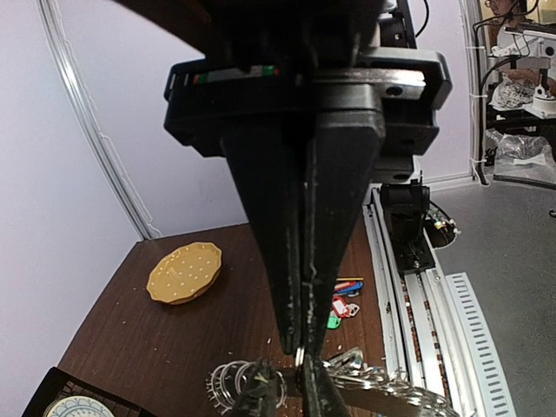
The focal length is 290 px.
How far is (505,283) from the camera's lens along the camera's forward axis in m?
0.385

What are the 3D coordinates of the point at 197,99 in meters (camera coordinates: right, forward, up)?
(-0.029, 0.086, 0.038)

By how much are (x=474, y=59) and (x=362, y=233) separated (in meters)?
0.478

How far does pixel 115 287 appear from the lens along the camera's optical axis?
68.4cm

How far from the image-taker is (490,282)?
0.399m

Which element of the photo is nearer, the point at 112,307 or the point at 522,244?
the point at 522,244

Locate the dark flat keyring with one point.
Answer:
(369, 400)

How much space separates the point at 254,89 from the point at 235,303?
50.5 centimetres

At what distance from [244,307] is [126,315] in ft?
0.986

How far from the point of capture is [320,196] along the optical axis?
80mm

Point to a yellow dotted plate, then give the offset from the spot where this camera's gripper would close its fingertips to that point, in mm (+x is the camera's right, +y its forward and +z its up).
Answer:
(184,273), offset (-238, 550, -78)

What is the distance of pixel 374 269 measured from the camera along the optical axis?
517 millimetres

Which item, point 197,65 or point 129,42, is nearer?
point 197,65

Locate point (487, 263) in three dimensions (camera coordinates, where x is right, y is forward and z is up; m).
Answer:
(0.359, 0.433, -0.083)

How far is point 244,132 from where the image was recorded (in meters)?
0.082

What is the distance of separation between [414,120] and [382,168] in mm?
33

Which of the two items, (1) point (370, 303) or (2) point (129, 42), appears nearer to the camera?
(1) point (370, 303)

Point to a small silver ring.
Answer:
(300,355)

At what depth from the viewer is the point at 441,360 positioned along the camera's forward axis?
1.095ft

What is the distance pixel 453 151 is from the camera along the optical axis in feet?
2.112
